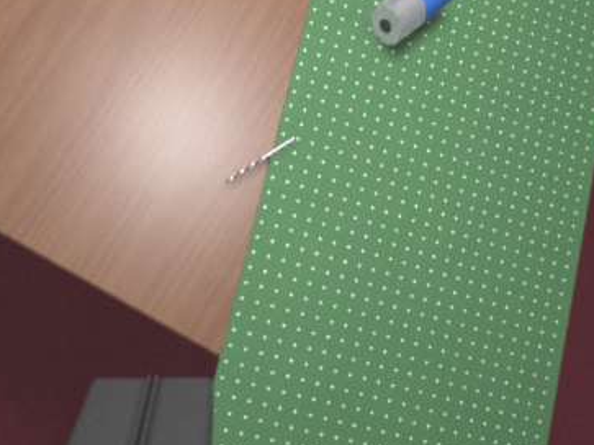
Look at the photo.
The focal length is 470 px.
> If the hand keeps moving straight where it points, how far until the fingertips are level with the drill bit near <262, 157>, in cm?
27.5 centimeters ahead.
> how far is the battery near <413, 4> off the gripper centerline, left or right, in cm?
Just about 15.8 centimeters to the right.
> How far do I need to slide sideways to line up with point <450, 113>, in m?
Around 0.203 meters to the right.
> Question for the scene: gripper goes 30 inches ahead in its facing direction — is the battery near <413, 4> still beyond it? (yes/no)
no
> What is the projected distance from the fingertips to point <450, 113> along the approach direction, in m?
0.322 meters along the approach axis.
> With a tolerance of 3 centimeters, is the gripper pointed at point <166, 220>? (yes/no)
no
